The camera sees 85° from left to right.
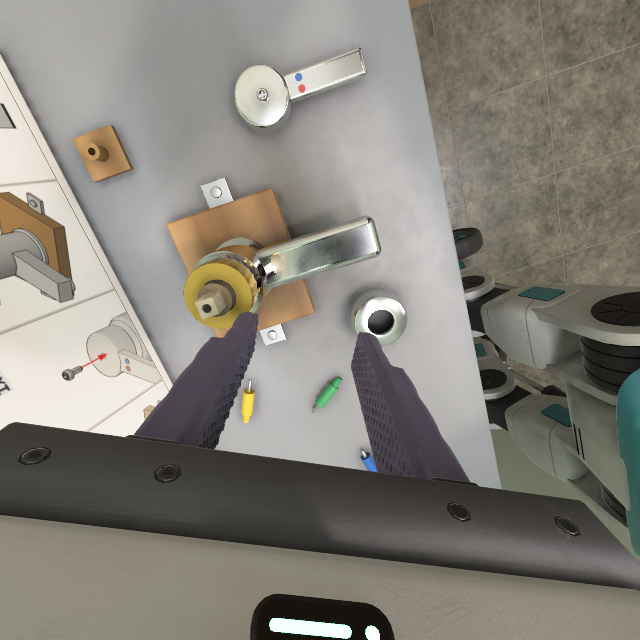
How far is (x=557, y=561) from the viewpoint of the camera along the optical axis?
0.06 meters

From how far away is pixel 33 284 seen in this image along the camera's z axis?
0.27 meters

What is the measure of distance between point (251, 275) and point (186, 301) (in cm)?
4.6

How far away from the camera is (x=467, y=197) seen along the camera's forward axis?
1.13 meters

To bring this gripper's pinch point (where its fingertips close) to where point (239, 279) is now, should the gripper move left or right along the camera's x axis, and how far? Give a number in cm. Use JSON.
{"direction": "left", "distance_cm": 4.4}

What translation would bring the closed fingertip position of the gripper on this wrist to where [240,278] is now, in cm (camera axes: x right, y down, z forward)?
(-4.3, -4.0, 1.7)

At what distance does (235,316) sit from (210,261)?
0.04 m

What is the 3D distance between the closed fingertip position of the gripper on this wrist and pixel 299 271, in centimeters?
8.2

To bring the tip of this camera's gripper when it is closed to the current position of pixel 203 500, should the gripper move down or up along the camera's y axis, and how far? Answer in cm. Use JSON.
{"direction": "down", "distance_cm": 2.0}

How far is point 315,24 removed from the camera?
276mm

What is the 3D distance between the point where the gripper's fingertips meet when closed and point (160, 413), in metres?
0.12

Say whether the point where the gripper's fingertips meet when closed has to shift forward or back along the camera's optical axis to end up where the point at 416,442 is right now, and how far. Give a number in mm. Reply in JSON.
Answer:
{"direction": "back", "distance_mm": 99}

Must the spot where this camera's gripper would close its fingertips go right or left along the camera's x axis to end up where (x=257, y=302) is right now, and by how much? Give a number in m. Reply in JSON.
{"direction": "left", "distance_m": 0.038}

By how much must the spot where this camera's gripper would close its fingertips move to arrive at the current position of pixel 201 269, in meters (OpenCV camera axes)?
(-0.068, -0.045, 0.014)

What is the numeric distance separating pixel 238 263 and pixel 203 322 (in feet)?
0.15

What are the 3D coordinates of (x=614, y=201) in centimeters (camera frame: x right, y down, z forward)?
(98.4, -39.6, 115.2)

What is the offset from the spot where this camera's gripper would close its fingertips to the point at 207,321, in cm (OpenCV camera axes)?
(-6.8, -1.2, 2.6)

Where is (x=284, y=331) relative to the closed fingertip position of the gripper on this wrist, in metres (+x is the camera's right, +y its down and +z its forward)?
(-0.028, -0.001, 0.150)

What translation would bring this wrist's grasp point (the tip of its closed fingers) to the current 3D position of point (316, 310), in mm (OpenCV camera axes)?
(5, -22, 144)

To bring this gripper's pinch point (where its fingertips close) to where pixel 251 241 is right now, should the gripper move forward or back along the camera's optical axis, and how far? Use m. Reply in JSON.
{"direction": "forward", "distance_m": 0.098}
